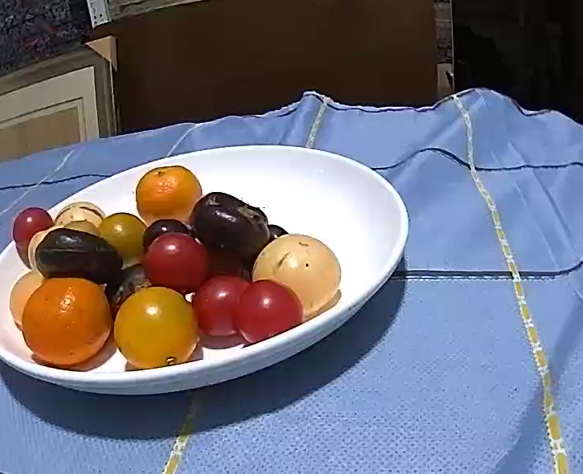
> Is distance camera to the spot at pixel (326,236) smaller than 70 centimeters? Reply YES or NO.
YES
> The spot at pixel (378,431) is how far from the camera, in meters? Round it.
0.19 meters from the camera.
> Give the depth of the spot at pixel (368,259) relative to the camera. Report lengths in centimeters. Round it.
Approximately 27 centimeters.
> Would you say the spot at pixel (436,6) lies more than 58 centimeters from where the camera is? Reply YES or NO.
YES
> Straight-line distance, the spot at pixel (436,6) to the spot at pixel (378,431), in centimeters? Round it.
That's roughly 117 centimeters.
